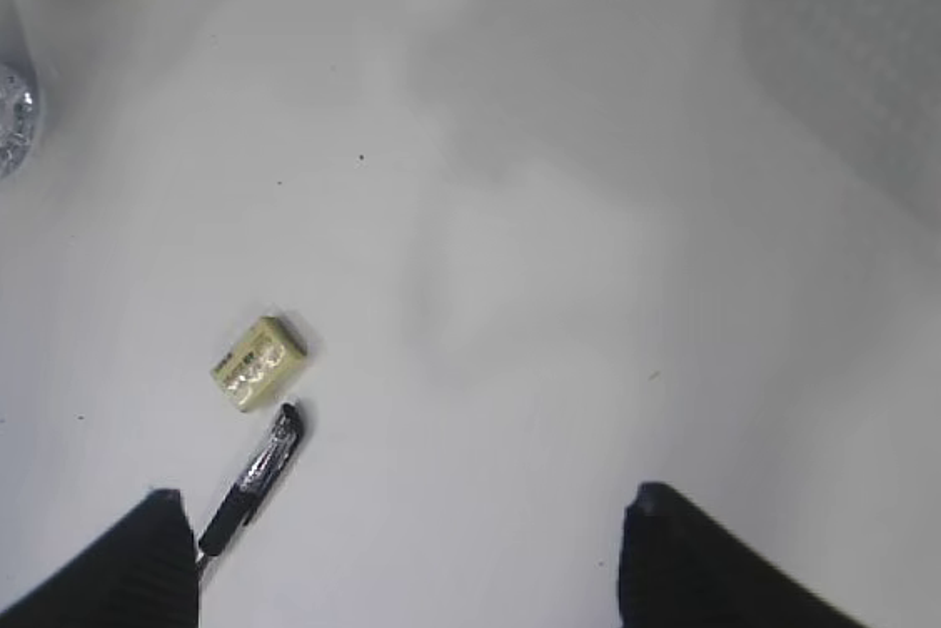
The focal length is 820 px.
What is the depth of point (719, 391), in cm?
26.4
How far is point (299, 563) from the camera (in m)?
0.32
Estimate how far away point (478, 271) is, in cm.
29.2
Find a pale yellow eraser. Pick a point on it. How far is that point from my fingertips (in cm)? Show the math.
Where the fingertips would meet: at (403, 509), depth ~ 12.1 cm
Pale yellow eraser: at (264, 359), depth ~ 31.1 cm
Forward = object depth - fingertip depth = 31.1 - 12.1 = 19.0 cm
Right of the fingertips ~ -5.5 cm
Down from the fingertips ~ -1.7 cm
Total distance = sqrt(forward**2 + right**2 + down**2) = sqrt(19.0**2 + (-5.5)**2 + (-1.7)**2) = 19.9 cm
